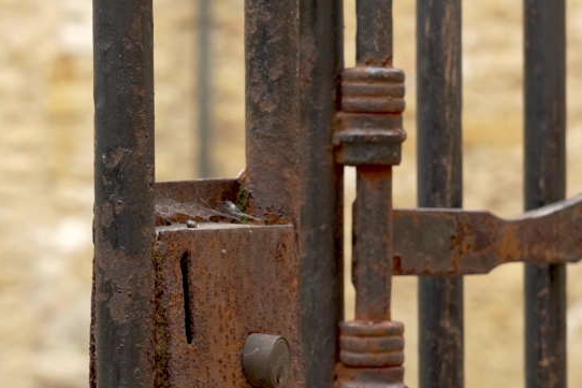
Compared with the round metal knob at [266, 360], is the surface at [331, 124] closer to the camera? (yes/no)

No.

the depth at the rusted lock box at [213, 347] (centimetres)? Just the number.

97.4

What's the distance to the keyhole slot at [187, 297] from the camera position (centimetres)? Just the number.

96.8

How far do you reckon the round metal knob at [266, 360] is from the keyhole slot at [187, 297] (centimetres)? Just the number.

5.8

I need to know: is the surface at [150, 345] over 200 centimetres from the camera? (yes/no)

No.

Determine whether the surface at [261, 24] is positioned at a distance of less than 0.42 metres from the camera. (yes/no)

No.

